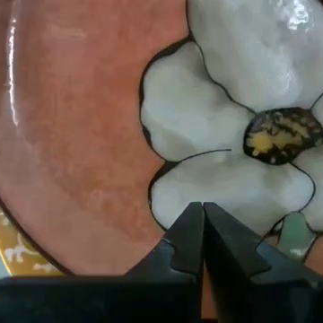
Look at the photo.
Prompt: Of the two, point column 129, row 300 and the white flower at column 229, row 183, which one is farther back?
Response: The white flower at column 229, row 183

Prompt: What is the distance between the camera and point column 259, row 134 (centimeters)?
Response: Around 10.7 centimeters

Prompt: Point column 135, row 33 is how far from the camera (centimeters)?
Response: Around 13.0 centimeters

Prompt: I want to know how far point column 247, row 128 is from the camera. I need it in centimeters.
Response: Around 11.0 centimeters

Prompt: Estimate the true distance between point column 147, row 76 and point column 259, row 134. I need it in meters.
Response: Around 0.054 meters

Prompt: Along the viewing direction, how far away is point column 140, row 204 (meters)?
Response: Around 0.118 meters

